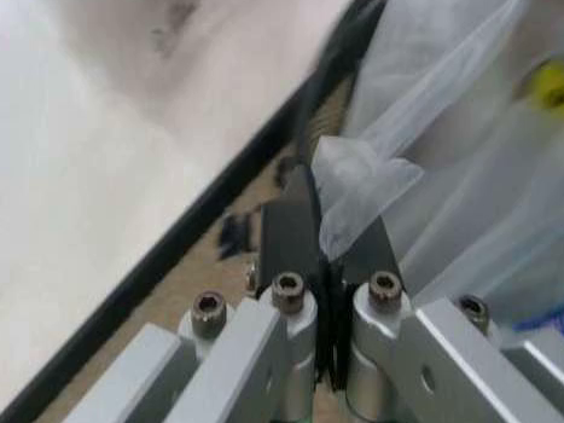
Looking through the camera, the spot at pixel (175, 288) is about 58.0 cm away.
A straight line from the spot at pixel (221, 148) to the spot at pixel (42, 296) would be 26.8 cm long.
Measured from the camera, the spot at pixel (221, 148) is 53.8 cm away.
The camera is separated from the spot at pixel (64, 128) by 40.0 cm.
